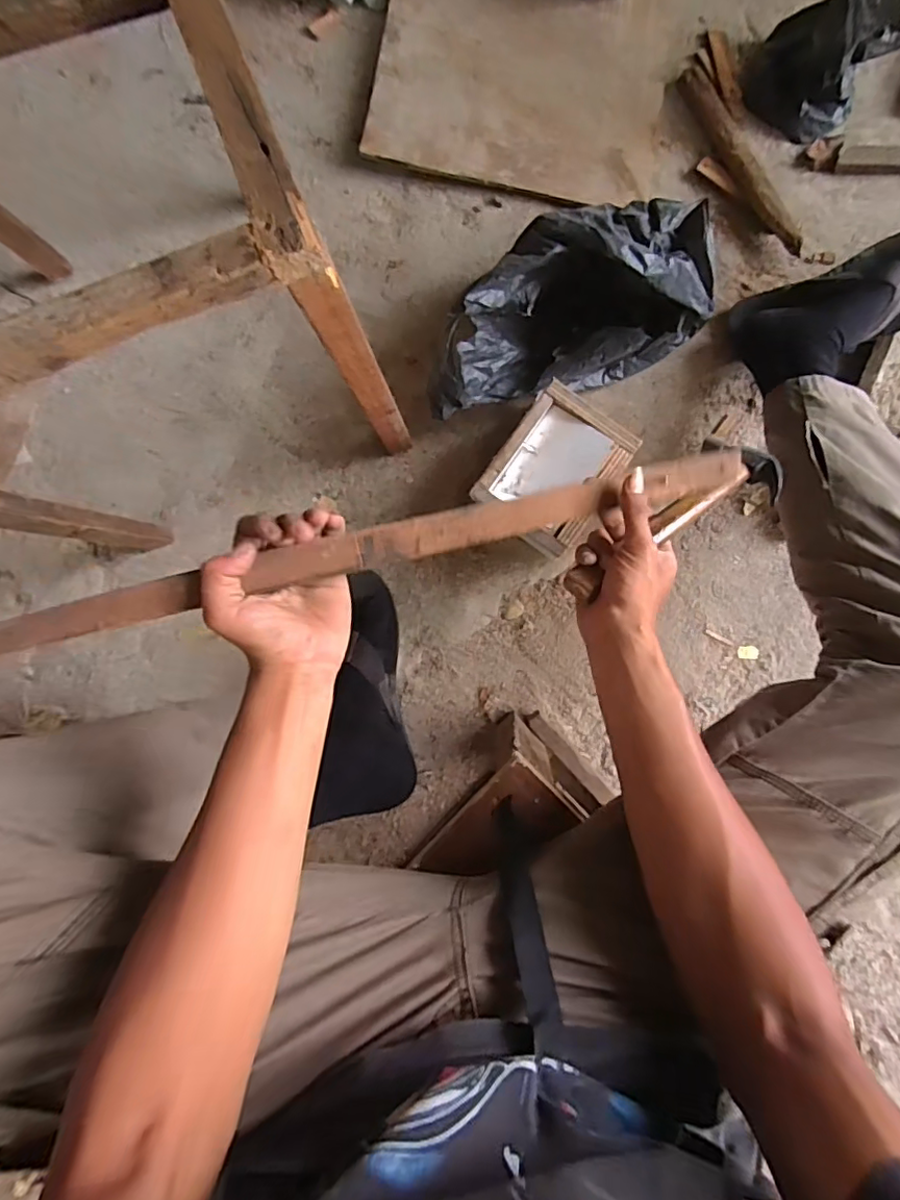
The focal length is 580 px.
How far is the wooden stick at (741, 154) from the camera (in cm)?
76.7
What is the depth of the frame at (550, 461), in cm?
63.9
